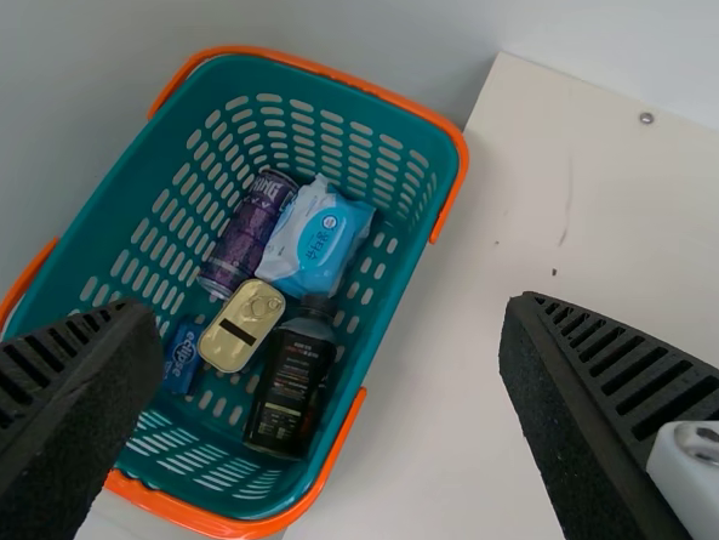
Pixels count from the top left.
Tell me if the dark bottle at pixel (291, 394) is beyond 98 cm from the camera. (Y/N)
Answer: N
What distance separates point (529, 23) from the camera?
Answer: The camera is 46.8 cm from point (529, 23).
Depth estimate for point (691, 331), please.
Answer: Looks like 41.5 cm.
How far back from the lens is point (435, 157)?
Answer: Close to 42.3 cm.
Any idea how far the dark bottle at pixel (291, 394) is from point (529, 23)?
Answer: My estimate is 43.8 cm.
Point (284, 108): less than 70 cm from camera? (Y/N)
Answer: Y
